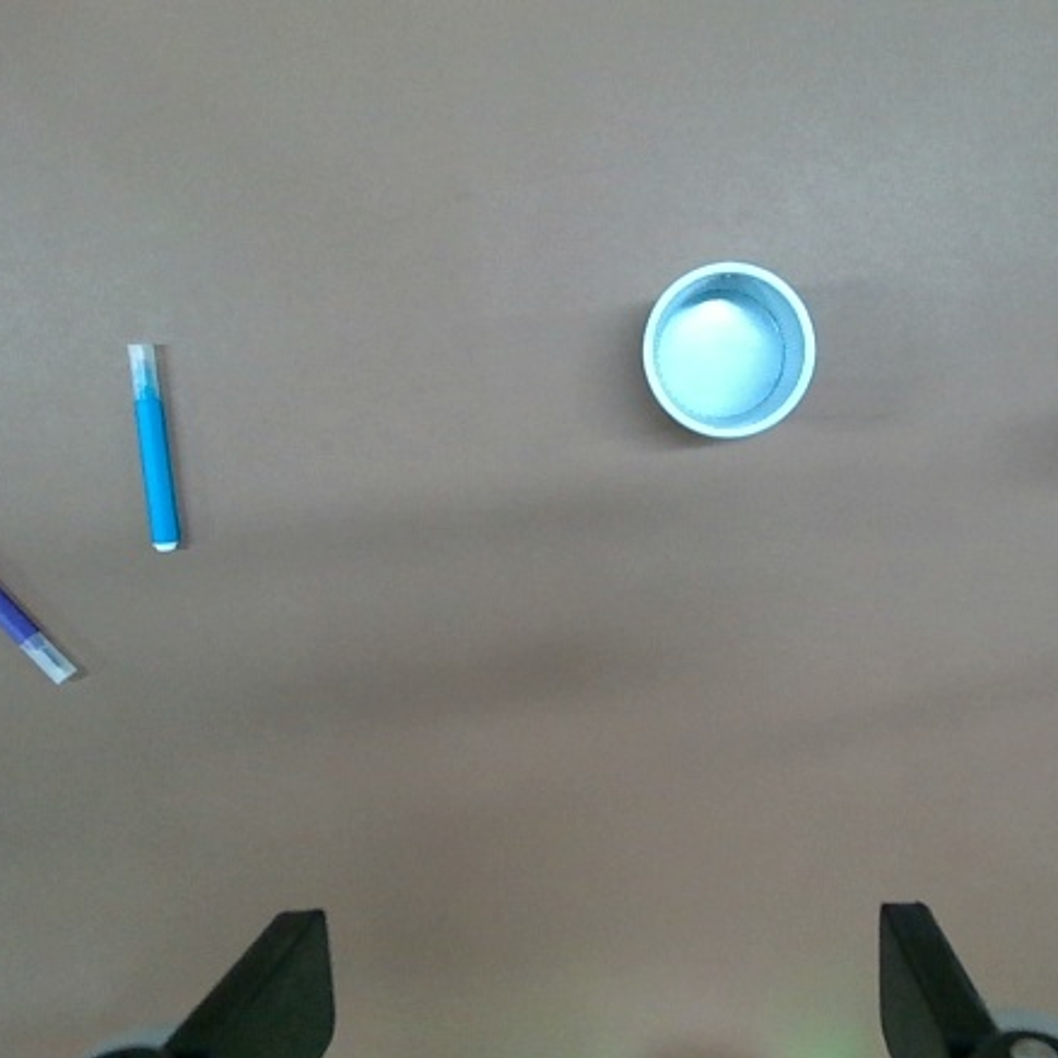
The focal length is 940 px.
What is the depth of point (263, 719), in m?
0.645
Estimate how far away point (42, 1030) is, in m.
0.710
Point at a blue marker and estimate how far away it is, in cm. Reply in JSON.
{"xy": [140, 355], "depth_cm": 58.2}
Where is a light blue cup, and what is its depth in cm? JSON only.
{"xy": [729, 348], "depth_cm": 56.1}
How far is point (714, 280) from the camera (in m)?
0.499
